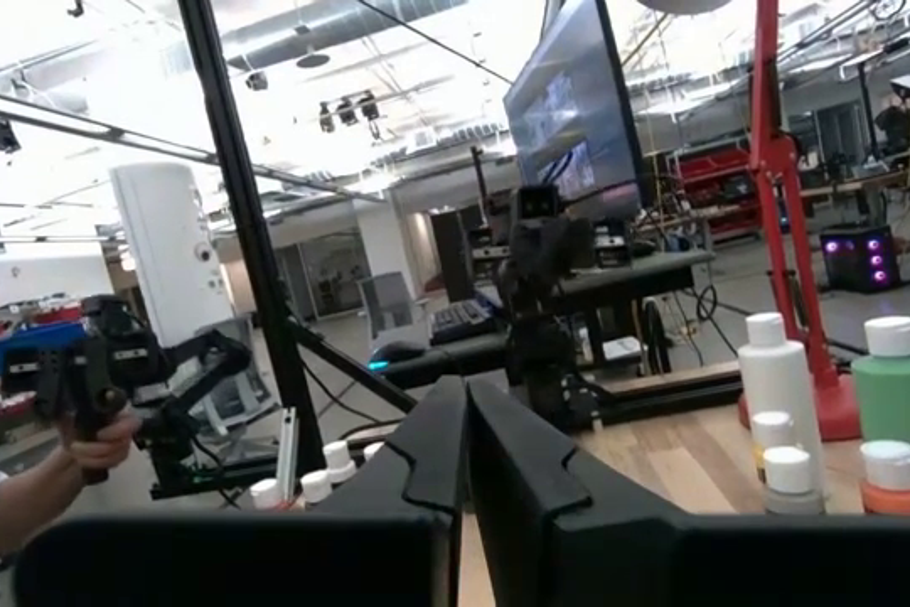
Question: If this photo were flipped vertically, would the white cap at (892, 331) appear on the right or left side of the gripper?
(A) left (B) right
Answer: B

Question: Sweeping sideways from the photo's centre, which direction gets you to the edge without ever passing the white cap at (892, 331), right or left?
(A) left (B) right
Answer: A

